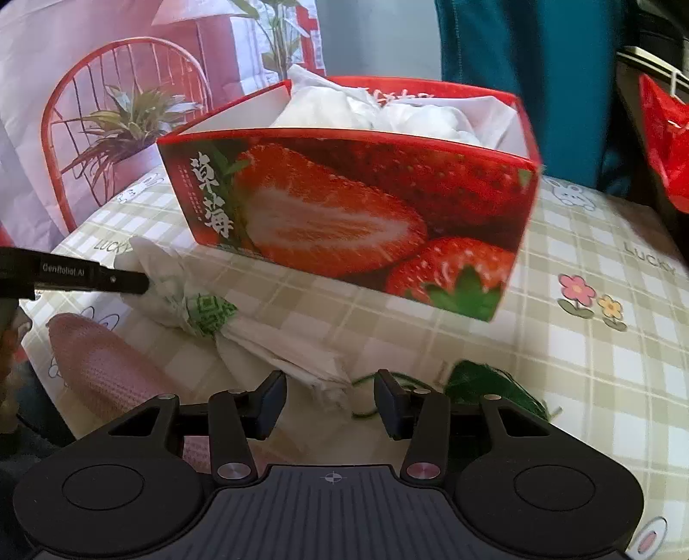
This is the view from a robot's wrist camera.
- the point at column 158, row 200 depth (inches): 17.0
- farthest of the point at column 63, row 365 and the point at column 259, row 97: point at column 259, row 97
- the point at column 546, row 241 observed depth (inches): 10.7
- lens-to-point at column 380, row 163 distance (inches): 6.6
- depth of the point at column 531, row 381 (inches): 7.1
- camera range to the point at column 495, row 222 (inches): 6.3
- the point at column 63, row 365 distance from the point at column 158, row 200 (inches): 12.7
- Euclidean distance the point at column 259, row 97 to the point at column 531, row 381 (inches): 16.0
